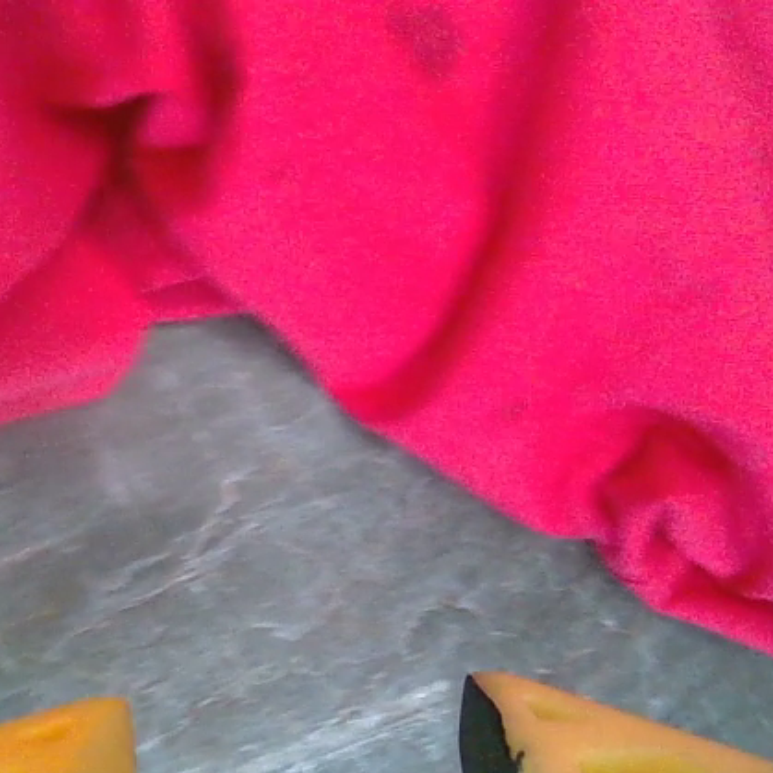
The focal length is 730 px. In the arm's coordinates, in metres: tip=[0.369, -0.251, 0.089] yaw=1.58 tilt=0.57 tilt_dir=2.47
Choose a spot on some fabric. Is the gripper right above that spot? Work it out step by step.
Fabric: pixel (567, 240)
Spot straight below the gripper: (175, 597)
Error right in the picture ≈ 0.070 m
Error up in the picture ≈ 0.073 m
Picture right, in the arm's axes = (cos(yaw), sin(yaw)) = (cos(1.58), sin(1.58)) = (-0.009, 1.000)
Picture up, in the arm's axes = (-sin(yaw), cos(yaw)) = (-1.000, -0.009)
Move = error right × picture right + error up × picture up = 0.070 × (-0.009, 1.000) + 0.073 × (-1.000, -0.009) = (-0.074, 0.069) m
Target = tip + move = (0.369, -0.251) + (-0.074, 0.069) = (0.295, -0.182) m
Length of the move = √((-0.074)² + 0.069²) = 0.101 m
Lined up (within 0.02 m)? 0.101 ≥ 0.02, so no
